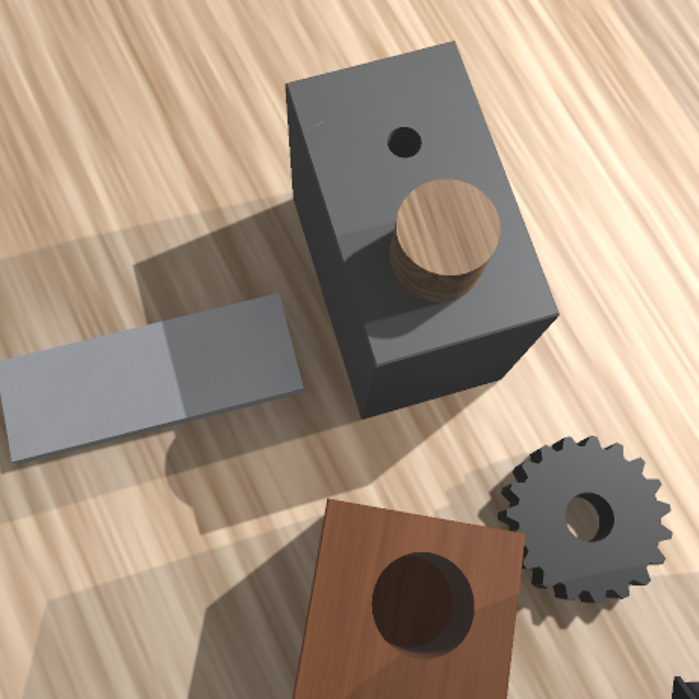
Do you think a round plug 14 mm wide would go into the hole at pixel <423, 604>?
yes
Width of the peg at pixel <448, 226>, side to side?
roughly 22 mm
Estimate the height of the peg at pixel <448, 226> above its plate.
roughly 17 mm
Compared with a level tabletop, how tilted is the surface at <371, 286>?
roughly 0 deg
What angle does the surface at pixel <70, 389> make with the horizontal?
roughly 0 deg
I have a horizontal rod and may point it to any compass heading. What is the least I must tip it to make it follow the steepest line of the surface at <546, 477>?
roughly 0 deg
